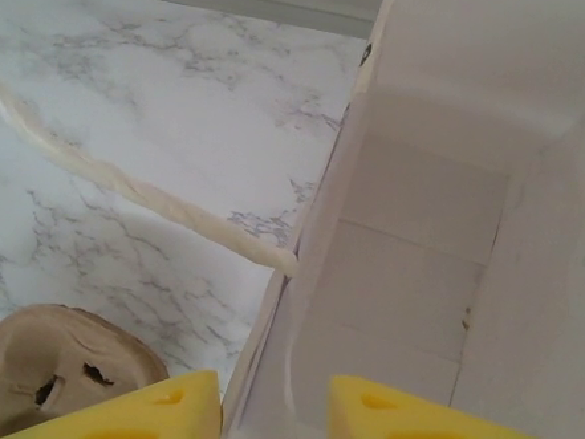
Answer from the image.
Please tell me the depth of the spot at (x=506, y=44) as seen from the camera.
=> Estimated at 9.8 in.
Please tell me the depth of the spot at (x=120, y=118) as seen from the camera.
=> Estimated at 15.7 in.
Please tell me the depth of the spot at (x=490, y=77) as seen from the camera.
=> Estimated at 10.9 in.
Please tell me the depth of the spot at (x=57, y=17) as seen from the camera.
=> Estimated at 16.6 in.
